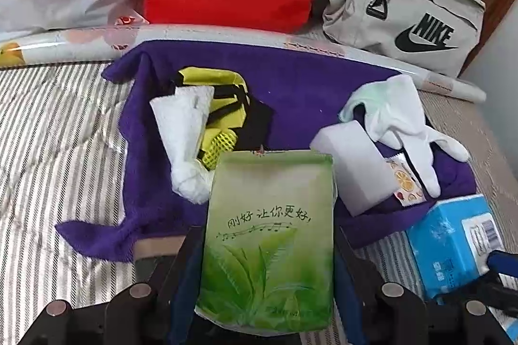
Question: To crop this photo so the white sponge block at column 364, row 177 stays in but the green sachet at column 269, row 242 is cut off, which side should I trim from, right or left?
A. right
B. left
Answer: B

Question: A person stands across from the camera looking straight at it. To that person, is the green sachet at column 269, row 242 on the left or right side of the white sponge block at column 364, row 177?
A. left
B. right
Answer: B

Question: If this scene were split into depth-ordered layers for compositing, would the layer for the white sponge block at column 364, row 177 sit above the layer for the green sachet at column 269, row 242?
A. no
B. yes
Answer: A

